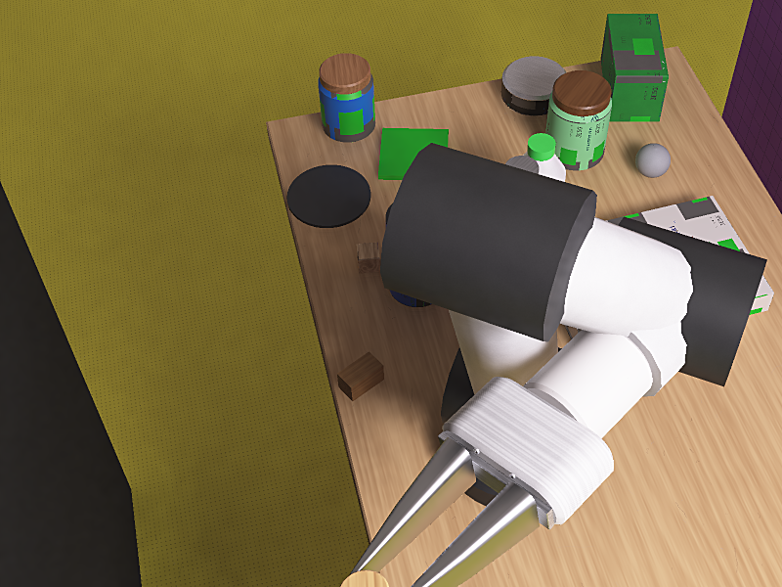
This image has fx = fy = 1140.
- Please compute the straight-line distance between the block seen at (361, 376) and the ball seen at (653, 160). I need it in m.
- 0.46 metres
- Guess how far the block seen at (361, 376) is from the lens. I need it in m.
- 1.20 metres
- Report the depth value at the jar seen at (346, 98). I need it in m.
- 1.39 metres
